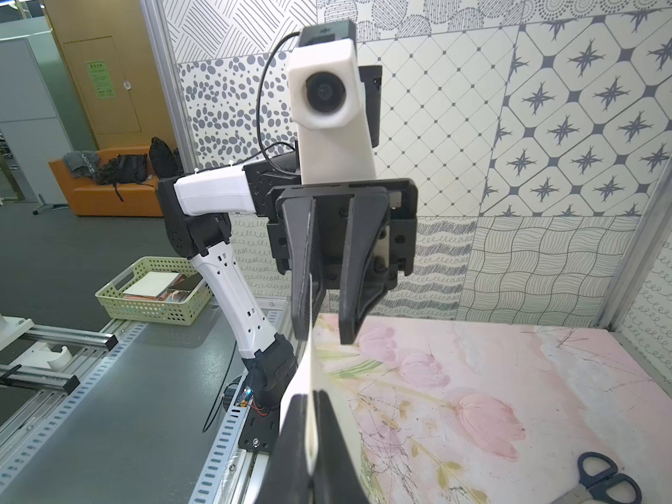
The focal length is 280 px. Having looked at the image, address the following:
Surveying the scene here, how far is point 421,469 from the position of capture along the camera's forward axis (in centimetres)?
49.1

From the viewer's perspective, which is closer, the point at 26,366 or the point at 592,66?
the point at 592,66

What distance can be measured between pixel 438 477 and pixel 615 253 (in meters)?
0.62

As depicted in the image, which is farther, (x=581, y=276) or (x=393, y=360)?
(x=581, y=276)

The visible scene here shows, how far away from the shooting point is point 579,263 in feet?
2.40

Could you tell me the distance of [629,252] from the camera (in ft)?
2.31

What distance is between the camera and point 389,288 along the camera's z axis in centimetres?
19.5

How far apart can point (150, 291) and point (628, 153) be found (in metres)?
1.20

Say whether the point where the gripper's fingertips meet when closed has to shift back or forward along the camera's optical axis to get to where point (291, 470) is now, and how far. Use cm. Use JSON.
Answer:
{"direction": "back", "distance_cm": 3.3}

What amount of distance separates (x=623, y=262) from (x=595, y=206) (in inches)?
6.27

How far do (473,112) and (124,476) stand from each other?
2.985 ft

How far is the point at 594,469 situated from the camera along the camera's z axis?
497 mm

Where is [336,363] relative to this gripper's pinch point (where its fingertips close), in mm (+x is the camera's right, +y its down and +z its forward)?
(6, 192, 567)

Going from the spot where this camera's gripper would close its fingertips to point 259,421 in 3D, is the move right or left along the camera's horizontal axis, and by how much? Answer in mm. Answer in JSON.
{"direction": "left", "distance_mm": 142}

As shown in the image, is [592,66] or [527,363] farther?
[527,363]

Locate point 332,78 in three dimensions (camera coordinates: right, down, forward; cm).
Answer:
(-0.2, -7.9, 13.6)

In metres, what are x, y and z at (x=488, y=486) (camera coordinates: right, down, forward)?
(0.233, 0.341, 0.474)

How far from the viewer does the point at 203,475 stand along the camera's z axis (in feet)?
1.54

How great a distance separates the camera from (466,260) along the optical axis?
2.464ft

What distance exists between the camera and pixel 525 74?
1.839ft

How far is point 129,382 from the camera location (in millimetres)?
610

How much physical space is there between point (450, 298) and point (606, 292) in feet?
1.14

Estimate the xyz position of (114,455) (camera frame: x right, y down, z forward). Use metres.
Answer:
(-0.414, 0.353, 0.490)

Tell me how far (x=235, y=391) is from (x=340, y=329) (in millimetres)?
578

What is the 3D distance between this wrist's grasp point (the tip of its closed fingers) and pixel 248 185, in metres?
0.27
